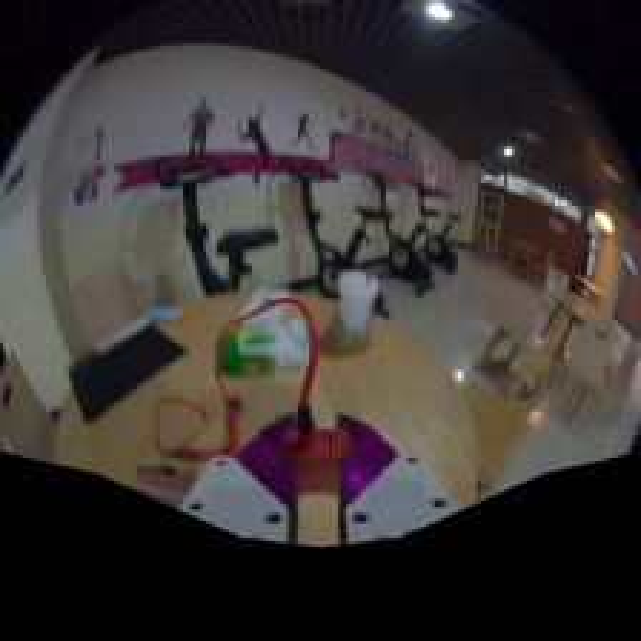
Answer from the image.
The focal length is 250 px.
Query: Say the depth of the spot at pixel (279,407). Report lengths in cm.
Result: ~40.9 centimeters
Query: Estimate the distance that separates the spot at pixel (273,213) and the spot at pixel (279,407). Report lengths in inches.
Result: ~85.2 inches
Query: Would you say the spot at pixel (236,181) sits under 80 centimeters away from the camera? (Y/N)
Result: N
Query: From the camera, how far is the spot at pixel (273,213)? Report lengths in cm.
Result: ~219.6 centimeters
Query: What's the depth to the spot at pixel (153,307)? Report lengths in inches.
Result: ~65.9 inches
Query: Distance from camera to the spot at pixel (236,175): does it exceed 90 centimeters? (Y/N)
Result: Y
